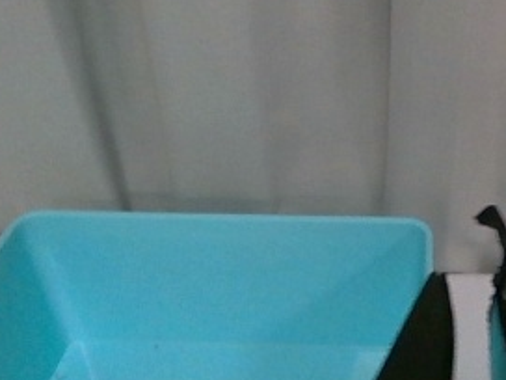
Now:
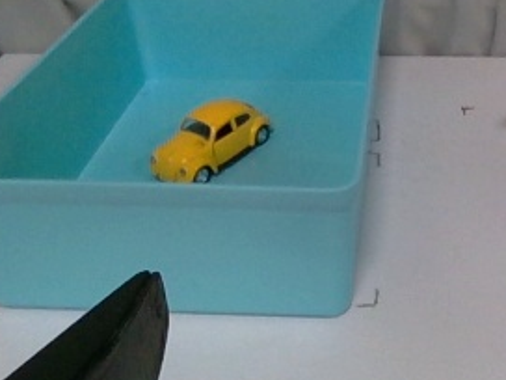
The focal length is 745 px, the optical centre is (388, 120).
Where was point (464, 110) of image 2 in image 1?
out of view
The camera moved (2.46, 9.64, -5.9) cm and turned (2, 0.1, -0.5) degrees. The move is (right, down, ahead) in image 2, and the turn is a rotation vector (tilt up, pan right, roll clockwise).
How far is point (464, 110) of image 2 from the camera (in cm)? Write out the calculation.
In image 1: out of view, so can't triangulate
Depth by eye ≈ 66.7 cm
